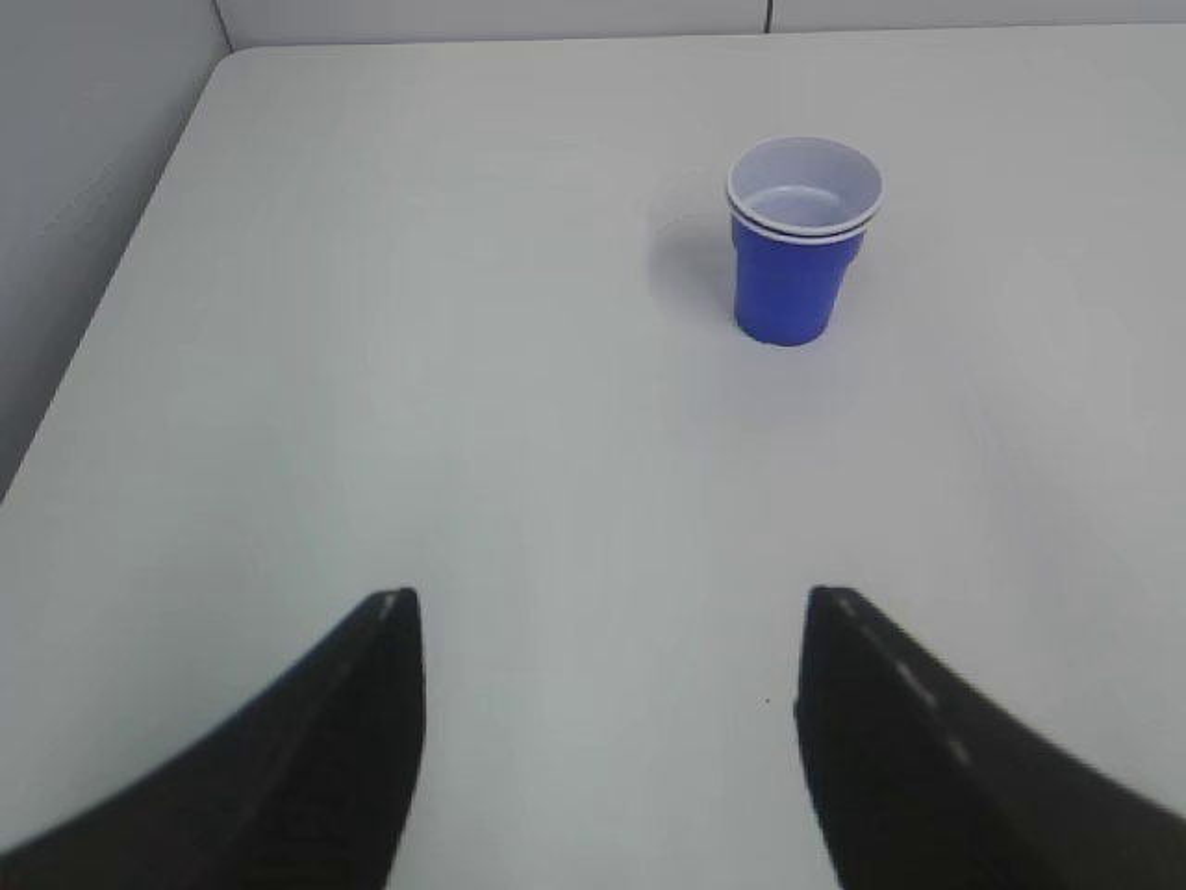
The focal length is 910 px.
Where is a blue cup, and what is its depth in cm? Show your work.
Position in the image: (805, 195)
Edges: (804, 138), (804, 342)
Size in the image = 342 - 138 = 204 px
Actual size ≈ 10.1 cm
Distance = focal length · actual size / size in the image = 910 · 10.1 / 204 = 45.1 cm
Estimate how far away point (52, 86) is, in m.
0.511
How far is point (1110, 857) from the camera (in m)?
0.067
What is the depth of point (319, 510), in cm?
41.8
